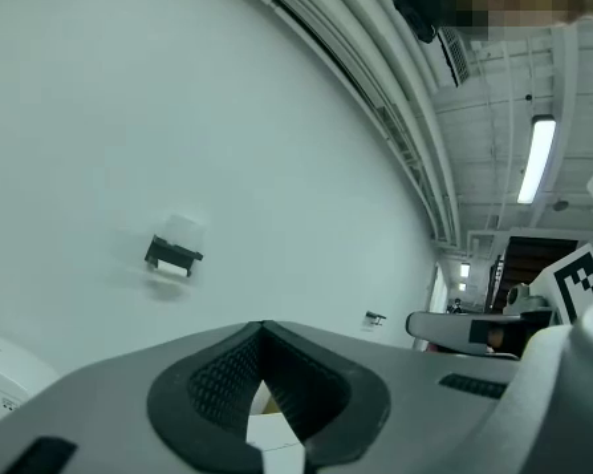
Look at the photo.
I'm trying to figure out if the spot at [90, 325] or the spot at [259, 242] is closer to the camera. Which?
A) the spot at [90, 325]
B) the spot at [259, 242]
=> A)
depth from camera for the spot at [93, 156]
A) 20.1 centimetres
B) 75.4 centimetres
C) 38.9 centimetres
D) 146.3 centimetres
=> C)
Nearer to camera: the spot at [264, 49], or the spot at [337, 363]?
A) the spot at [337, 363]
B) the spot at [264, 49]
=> A)
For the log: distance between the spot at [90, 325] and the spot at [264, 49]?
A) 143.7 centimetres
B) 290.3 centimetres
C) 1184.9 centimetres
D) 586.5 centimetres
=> A)
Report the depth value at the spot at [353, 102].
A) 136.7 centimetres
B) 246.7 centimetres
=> A)
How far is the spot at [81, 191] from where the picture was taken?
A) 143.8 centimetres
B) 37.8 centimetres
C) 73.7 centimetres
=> B)
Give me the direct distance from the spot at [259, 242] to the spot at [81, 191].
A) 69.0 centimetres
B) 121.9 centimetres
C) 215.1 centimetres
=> A)
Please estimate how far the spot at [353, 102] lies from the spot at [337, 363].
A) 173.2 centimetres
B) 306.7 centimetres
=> A)
